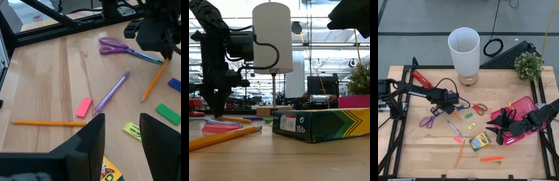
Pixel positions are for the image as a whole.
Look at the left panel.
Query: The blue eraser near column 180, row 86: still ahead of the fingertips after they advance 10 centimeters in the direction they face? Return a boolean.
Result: true
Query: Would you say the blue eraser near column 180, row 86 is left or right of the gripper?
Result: right
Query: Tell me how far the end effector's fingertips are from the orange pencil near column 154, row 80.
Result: 27.0 centimeters
